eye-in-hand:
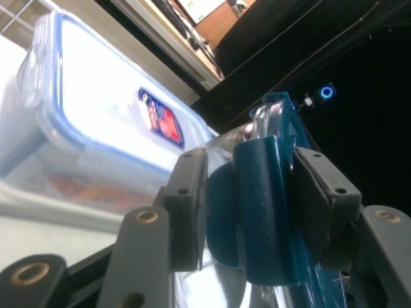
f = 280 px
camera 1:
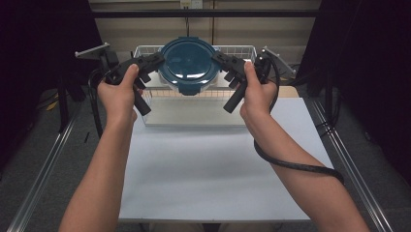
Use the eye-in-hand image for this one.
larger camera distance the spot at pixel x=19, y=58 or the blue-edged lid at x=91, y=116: the spot at pixel x=19, y=58
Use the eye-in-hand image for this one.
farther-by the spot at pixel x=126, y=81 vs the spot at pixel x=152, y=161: 3.3 cm
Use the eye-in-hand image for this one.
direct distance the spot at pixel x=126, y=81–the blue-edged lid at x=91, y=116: 6.9 cm
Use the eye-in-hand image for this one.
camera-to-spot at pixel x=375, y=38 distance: 131.6 cm
